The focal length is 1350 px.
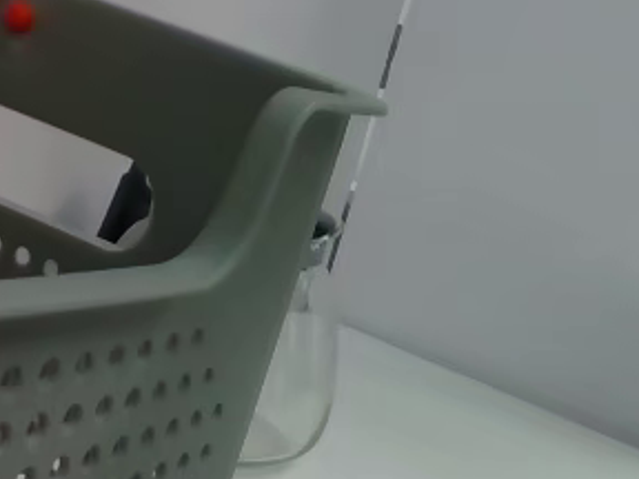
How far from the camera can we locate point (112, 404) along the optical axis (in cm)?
25.5

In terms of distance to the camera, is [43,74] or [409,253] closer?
[43,74]

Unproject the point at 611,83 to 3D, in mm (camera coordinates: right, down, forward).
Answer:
(185, -100, 860)

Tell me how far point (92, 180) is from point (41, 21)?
1.064 ft

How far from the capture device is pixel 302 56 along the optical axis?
0.86 m

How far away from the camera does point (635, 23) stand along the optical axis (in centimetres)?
85.3

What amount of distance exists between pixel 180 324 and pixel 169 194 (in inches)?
4.01

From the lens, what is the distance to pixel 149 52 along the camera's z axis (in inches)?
14.49

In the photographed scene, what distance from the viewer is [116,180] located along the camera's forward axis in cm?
72.3

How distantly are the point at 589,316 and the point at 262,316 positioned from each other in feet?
1.95

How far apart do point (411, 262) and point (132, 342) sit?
0.67m

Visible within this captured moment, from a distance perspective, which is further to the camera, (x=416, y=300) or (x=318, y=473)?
(x=416, y=300)

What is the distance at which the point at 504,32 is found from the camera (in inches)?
34.89

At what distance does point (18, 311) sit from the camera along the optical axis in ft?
0.67

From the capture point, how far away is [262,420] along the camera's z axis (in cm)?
60.9

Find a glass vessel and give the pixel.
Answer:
(291, 395)

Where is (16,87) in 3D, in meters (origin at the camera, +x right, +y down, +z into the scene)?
(-0.083, -0.041, 0.389)
